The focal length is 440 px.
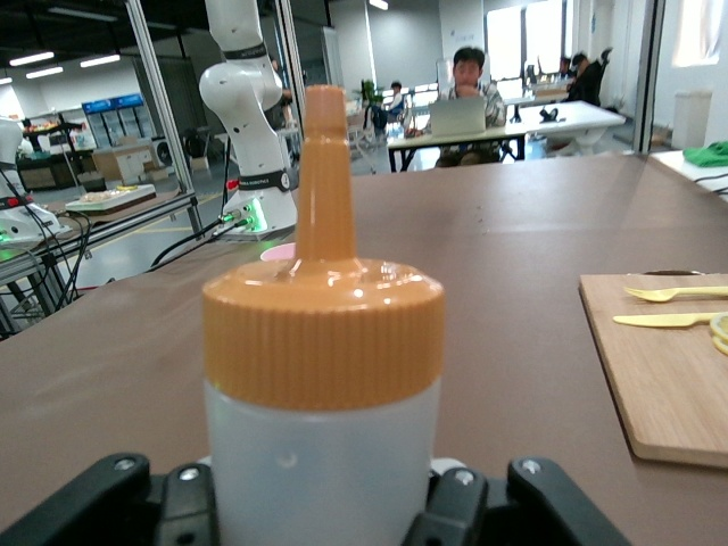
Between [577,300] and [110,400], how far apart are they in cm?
60.1

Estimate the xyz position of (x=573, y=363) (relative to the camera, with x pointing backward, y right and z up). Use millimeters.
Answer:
(-467, 221, -94)

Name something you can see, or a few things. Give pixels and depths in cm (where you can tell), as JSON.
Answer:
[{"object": "bottle", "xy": [325, 377], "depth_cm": 7.3}, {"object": "cup", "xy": [279, 253]}]

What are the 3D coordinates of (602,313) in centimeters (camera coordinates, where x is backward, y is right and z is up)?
(-51.9, 27.9, -4.6)

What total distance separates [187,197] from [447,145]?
56.83 inches

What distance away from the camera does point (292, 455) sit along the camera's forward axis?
0.249 feet

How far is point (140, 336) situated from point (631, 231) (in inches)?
33.71

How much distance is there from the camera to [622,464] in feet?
1.121

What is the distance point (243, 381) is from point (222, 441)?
0.015m

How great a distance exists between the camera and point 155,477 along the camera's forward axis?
0.114 metres

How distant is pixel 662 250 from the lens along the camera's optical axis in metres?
0.702

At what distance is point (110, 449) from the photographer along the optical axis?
43.7cm

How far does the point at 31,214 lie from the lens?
4.639 feet

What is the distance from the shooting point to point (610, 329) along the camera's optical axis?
0.486m

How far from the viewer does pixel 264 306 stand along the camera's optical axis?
74 millimetres

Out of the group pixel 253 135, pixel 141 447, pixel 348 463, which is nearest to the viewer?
pixel 348 463

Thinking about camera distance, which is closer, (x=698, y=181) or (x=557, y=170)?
(x=698, y=181)

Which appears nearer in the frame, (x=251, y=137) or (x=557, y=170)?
(x=251, y=137)
